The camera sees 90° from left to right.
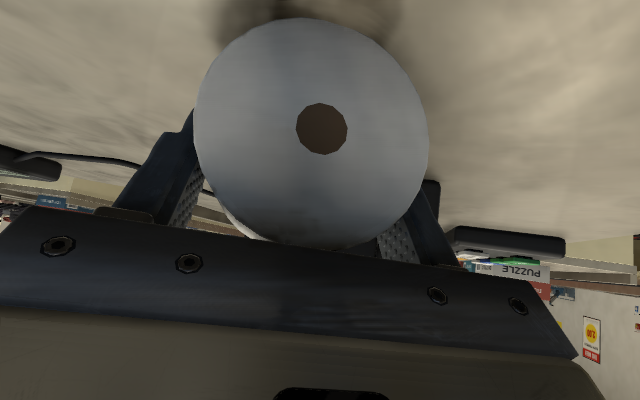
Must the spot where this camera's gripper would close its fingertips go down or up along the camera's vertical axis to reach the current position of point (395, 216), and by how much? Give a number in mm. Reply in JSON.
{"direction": "down", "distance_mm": 31}

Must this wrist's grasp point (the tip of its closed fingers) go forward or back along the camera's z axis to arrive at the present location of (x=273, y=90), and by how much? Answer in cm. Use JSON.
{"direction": "back", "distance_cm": 5.7}

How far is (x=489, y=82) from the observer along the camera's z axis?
11.8 centimetres

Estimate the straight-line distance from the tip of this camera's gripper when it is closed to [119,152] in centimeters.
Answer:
26.7

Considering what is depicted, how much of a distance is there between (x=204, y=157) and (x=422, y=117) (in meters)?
0.068

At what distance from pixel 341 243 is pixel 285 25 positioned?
6.7cm

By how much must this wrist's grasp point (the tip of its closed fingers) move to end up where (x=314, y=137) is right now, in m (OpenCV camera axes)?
(0.009, 0.008, -0.057)

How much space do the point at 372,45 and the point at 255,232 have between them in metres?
0.069

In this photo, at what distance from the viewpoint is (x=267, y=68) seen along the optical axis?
93mm

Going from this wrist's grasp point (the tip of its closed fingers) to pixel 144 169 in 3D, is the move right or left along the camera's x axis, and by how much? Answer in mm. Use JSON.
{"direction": "left", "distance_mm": 40}

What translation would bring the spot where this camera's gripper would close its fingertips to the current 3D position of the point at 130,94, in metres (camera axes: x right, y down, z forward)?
(-0.095, -0.033, 0.029)

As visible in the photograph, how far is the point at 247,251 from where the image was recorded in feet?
0.208

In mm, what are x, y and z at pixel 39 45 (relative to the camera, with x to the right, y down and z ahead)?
(-123, -68, 141)

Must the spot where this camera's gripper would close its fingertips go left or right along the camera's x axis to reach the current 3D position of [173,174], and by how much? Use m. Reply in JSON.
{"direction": "left", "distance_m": 0.032}

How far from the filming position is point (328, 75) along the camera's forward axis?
0.320 feet

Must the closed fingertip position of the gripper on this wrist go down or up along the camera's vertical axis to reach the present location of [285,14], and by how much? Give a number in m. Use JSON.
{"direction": "up", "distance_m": 0.032}

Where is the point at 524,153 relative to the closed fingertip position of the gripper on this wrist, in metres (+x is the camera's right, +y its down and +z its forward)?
(0.123, 0.000, 0.027)

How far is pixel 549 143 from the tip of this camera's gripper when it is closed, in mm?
126

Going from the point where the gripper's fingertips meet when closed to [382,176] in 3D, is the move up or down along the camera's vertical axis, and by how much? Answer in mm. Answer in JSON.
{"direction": "down", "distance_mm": 19}

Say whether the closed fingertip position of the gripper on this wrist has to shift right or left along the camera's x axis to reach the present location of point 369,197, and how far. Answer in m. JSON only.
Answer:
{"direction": "right", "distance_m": 0.025}
